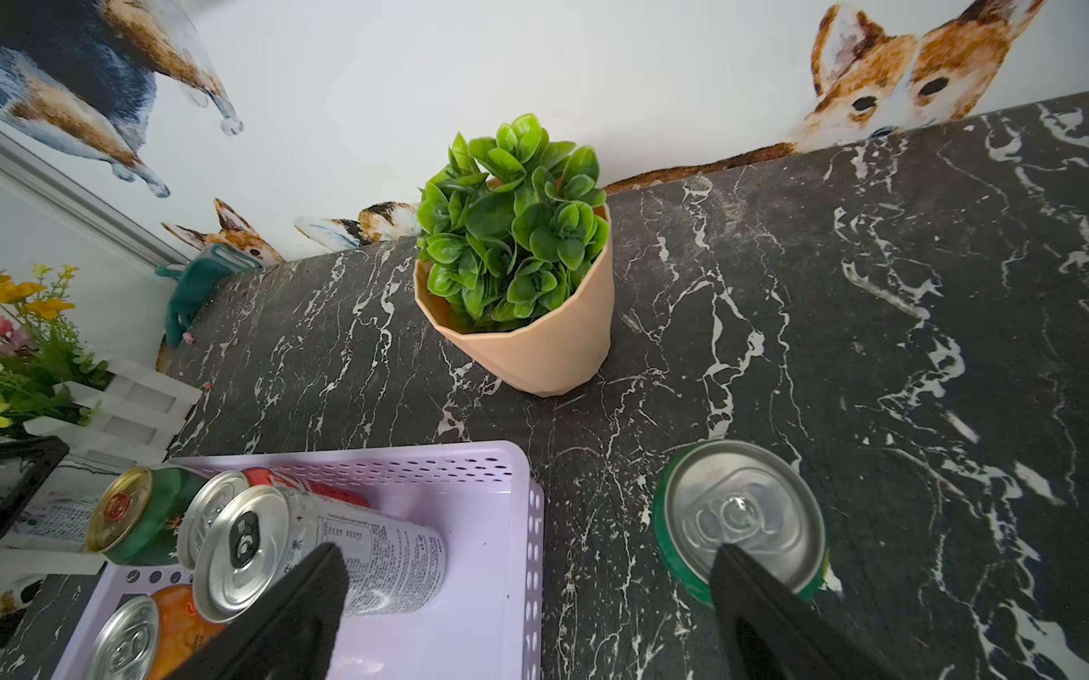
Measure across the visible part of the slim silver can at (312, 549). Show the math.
Physical span ~ 14.5 cm
Endpoints: (198, 555), (443, 544)
Span in pixels = sqrt((443 - 198)**2 + (555 - 544)**2) = 245 px
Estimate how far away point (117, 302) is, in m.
0.58
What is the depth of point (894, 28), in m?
0.30
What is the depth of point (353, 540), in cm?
21.0
